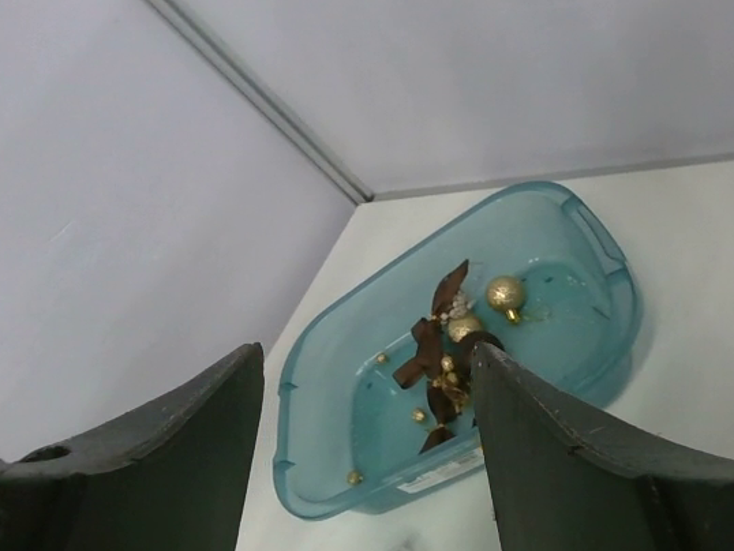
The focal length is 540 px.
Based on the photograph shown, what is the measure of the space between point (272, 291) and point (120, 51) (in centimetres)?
39.5

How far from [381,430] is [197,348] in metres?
0.358

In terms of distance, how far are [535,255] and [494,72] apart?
0.196 metres

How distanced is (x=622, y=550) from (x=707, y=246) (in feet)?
1.509

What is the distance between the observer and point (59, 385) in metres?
0.693

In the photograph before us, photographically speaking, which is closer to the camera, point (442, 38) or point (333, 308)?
point (442, 38)

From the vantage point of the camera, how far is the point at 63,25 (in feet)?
2.217

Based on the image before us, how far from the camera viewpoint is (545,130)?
0.596 meters

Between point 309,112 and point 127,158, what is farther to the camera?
point 309,112

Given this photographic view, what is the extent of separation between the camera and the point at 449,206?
73.5 cm

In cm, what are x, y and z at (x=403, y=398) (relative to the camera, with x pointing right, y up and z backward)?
(3.9, -13.3, -56.9)

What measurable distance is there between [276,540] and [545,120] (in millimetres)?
544

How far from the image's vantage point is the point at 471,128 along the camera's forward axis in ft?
2.148

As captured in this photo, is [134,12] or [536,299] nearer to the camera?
[536,299]

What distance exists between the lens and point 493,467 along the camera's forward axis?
0.400ft

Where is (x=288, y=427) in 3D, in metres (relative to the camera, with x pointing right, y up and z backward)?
(-0.082, -0.159, -0.551)

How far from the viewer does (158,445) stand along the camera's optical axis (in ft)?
0.258

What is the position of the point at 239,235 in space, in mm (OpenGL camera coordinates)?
(-196, 61, -824)

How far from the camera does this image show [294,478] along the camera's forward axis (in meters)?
0.502

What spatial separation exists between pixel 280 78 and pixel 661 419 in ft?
2.096

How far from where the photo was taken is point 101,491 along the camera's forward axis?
61 mm

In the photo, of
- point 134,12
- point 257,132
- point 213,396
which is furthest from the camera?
point 257,132

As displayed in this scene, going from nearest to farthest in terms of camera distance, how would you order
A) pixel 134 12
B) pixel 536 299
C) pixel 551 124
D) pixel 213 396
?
pixel 213 396 < pixel 536 299 < pixel 551 124 < pixel 134 12
